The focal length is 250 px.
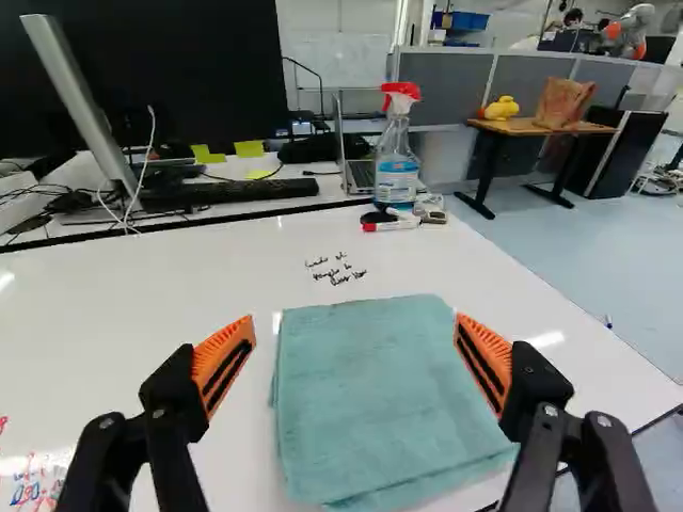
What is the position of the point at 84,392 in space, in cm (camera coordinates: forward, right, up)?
(27.8, -30.0, -14.3)

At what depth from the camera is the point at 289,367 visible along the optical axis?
0.297 m

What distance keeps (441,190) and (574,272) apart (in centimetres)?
136.1

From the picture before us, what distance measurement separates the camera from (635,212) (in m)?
2.382

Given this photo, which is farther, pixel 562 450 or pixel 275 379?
pixel 275 379

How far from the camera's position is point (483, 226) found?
84.93 inches

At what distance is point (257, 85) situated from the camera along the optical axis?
0.589m

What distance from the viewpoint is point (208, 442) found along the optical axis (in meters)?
0.240

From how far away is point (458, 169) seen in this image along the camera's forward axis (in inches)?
98.17

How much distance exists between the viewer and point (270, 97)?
0.615 meters

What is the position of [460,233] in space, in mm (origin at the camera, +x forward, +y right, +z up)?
(559, 242, 72)

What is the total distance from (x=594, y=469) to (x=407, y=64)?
7.246ft

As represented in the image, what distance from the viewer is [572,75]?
1965 millimetres

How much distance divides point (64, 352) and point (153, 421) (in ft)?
1.213

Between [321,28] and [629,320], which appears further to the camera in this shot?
[321,28]

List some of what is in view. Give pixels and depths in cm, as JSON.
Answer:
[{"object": "green towel", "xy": [374, 396], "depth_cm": 27.1}, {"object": "white table", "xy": [129, 309], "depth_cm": 38.0}]

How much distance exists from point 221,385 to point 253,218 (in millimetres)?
565

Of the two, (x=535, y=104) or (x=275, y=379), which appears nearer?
(x=275, y=379)
